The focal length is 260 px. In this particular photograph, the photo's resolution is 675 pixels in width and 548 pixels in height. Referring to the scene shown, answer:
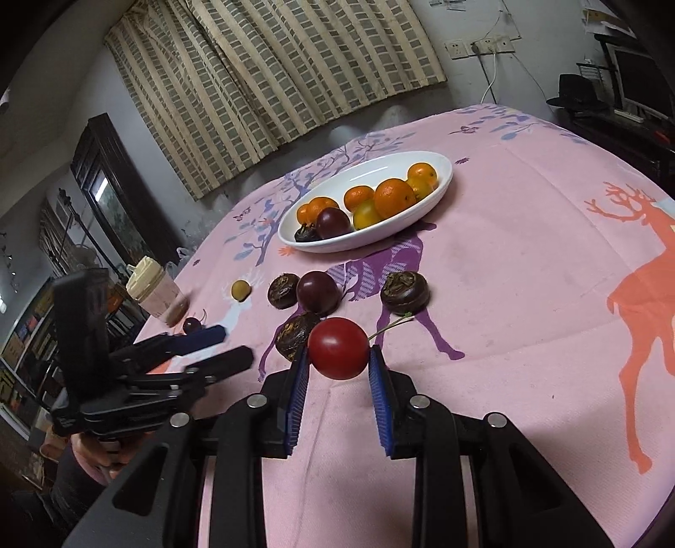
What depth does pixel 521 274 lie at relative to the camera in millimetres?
159

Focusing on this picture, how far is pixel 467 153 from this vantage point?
34.3 cm

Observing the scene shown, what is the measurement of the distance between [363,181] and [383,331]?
30.7 cm

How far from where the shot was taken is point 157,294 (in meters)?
0.366

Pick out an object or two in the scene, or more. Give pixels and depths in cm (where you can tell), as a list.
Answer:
- dark plum [333, 222]: 29.0 cm
- small red tomato [338, 353]: 11.3 cm
- white oval plate [439, 186]
- drink [157, 291]: 36.5 cm

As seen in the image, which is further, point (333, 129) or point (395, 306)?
point (333, 129)

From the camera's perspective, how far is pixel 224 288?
0.391 m

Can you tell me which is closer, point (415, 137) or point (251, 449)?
point (251, 449)

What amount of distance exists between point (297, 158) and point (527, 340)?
1.259 m

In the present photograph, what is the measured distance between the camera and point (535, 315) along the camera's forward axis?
0.435 ft

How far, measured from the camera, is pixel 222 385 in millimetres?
227

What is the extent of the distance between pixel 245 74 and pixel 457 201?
1.034 metres

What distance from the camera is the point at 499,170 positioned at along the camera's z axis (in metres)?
0.265

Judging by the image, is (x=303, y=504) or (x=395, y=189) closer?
(x=303, y=504)

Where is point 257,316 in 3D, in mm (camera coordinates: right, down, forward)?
(-94, 34, 290)

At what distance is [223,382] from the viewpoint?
9.04 inches

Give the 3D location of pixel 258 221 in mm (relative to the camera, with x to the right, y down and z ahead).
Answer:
(-186, -153, 567)

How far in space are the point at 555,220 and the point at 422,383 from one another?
19.0 cm
